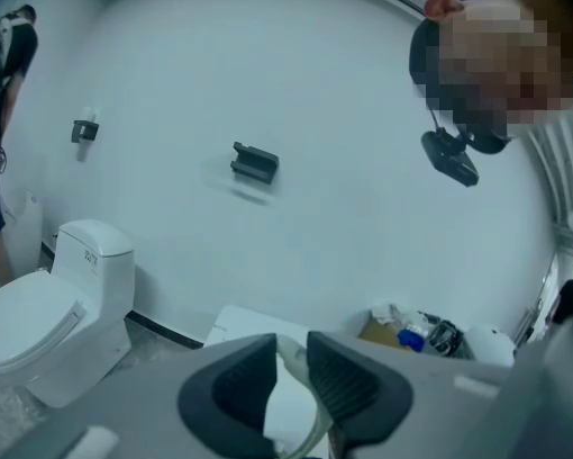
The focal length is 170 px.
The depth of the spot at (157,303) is 0.77m.
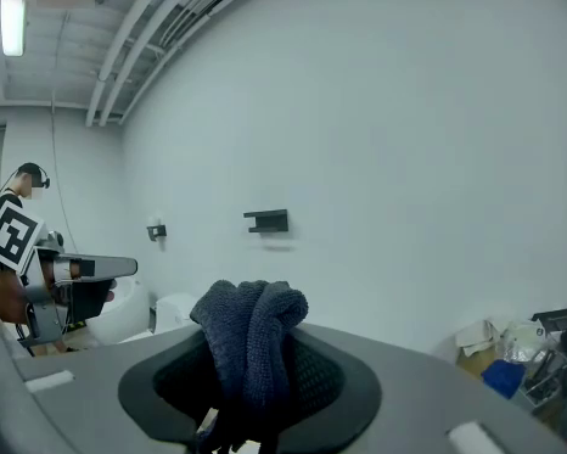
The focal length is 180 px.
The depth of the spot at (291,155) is 0.74m.
